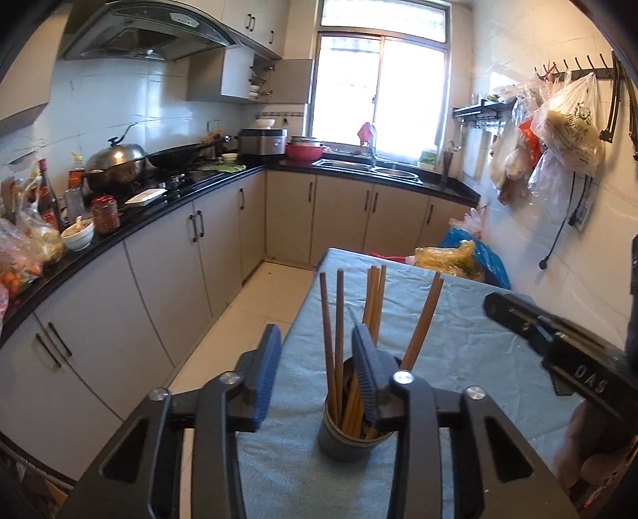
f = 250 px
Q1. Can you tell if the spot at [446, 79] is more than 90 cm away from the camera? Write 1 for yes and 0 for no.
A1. 1

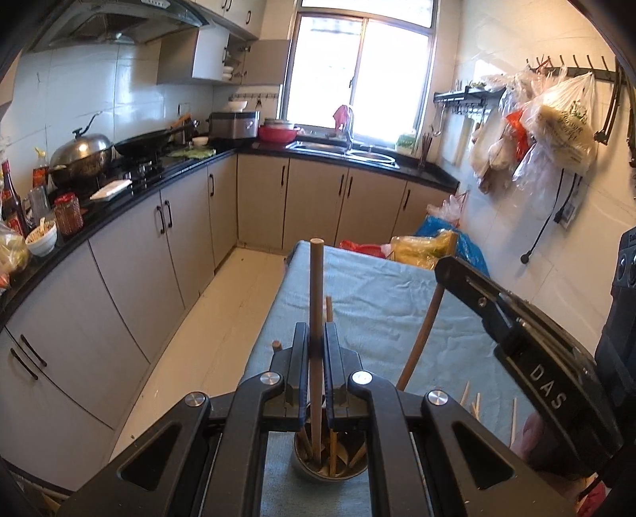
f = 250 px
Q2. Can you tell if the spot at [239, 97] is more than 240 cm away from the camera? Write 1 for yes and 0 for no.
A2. 0

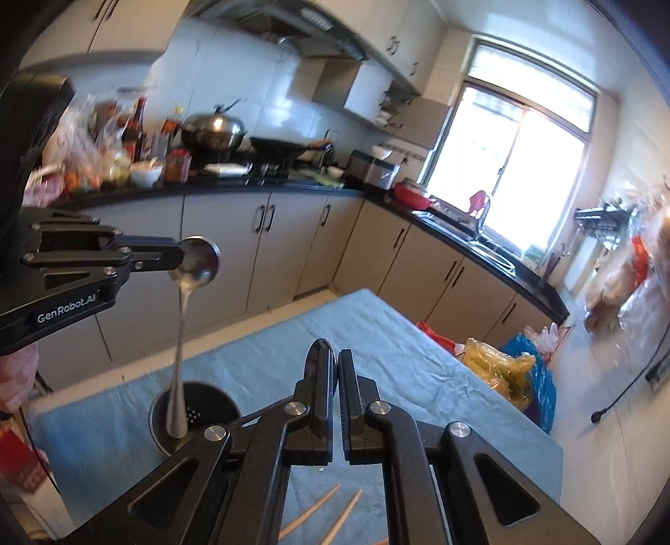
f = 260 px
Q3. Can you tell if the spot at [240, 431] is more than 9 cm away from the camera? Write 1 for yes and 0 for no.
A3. 0

